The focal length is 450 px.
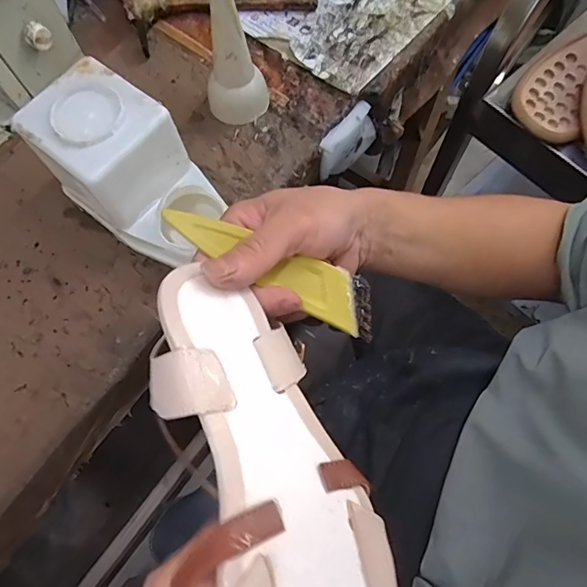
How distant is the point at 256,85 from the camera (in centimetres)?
51.9

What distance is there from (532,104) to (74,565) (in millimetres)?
1252

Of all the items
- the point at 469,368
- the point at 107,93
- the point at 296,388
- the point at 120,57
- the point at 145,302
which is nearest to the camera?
the point at 296,388

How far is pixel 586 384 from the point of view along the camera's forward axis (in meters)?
0.28

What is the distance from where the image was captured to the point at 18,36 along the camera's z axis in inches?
19.41

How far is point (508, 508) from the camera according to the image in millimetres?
288

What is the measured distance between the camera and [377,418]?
50.1 cm

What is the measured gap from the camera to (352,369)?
627 mm

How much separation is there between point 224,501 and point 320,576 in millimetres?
47

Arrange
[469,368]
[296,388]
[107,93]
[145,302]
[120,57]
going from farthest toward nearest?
[120,57] → [469,368] → [145,302] → [107,93] → [296,388]

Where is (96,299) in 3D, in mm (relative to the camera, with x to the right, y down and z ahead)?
(-203, 7, 463)

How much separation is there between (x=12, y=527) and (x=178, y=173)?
1.224 ft

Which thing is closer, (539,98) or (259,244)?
(259,244)

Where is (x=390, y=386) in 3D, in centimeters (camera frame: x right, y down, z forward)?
(11.4, 10.9, 52.2)

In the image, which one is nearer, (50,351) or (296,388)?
(296,388)

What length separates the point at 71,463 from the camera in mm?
439

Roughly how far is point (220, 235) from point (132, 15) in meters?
0.47

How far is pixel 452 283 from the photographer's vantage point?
35.3 centimetres

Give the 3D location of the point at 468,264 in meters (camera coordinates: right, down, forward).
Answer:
(0.132, -0.021, 0.341)

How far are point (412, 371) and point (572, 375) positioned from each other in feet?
0.79

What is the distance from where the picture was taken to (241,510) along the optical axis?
0.558 feet

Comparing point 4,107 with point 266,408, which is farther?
point 4,107

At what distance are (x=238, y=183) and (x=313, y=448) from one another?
0.37 m
